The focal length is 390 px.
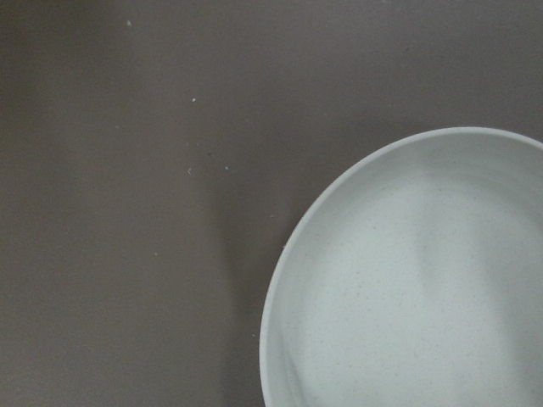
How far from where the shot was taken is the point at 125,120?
0.595ft

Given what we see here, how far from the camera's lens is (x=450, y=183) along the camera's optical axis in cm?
19.7

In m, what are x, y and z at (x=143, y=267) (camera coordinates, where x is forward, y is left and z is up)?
(0.184, 0.060, -0.029)

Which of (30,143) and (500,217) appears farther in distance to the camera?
(500,217)

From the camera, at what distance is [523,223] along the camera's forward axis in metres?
0.206

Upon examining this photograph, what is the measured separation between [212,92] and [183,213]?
59mm

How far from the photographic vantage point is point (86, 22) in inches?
7.00

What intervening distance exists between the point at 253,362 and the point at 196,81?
0.138 meters

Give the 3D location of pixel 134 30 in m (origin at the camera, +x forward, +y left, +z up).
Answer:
(0.181, 0.063, 0.081)

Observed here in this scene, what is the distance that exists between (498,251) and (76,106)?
218 mm

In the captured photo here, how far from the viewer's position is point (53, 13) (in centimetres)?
17.6

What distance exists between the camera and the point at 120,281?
7.18 inches

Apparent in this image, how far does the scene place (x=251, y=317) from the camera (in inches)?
7.59

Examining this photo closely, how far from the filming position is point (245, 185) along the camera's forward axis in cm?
19.1

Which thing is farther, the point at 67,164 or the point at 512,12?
the point at 512,12

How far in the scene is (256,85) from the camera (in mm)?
191

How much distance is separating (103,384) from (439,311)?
0.541ft

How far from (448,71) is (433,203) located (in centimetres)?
7.1

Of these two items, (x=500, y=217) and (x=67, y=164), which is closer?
(x=67, y=164)

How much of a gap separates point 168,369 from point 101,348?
32 mm

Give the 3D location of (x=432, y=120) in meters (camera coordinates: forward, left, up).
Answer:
(0.206, -0.084, 0.045)
